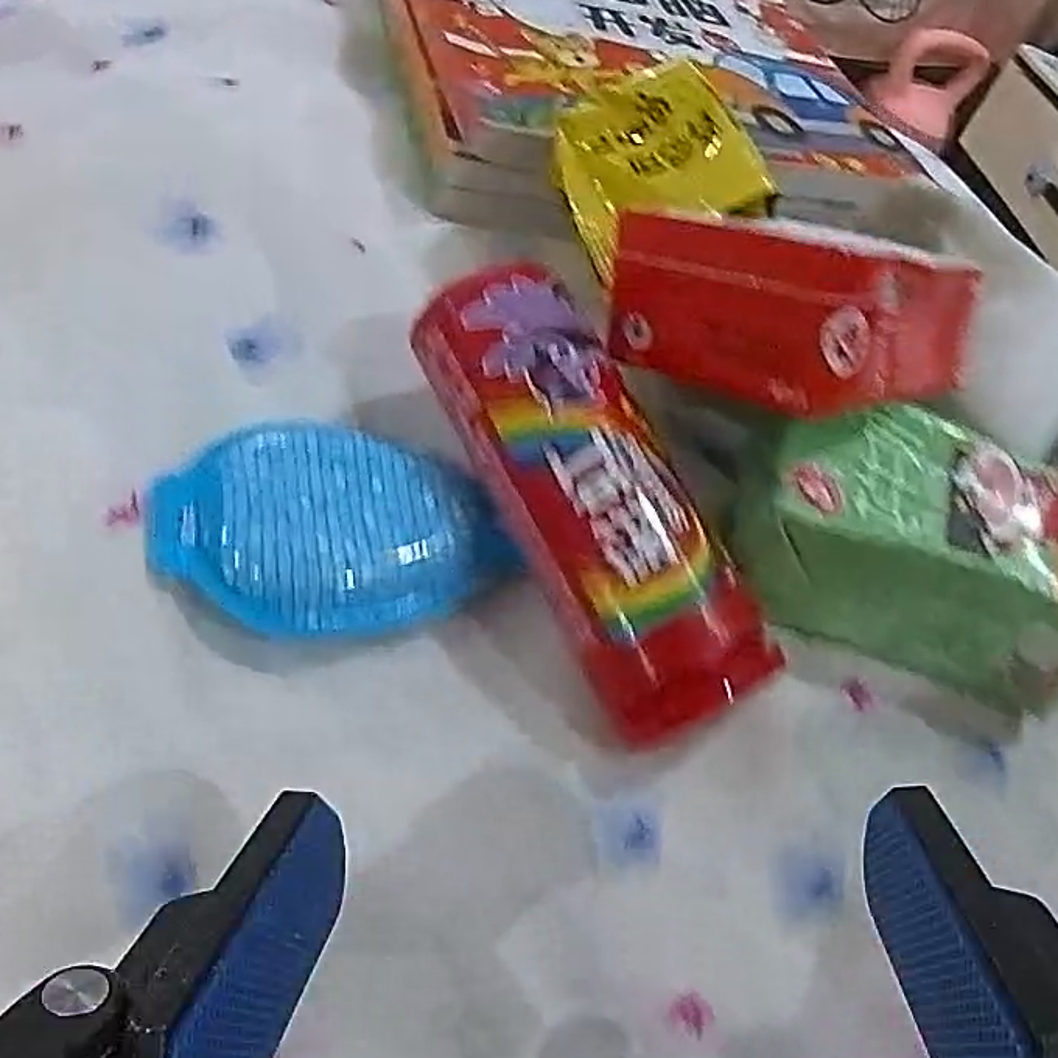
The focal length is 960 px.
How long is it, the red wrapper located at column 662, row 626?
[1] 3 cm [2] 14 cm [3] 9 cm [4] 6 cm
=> 3
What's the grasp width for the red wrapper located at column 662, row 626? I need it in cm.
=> 3 cm.
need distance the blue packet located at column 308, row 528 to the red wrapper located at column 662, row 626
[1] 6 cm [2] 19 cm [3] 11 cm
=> 1
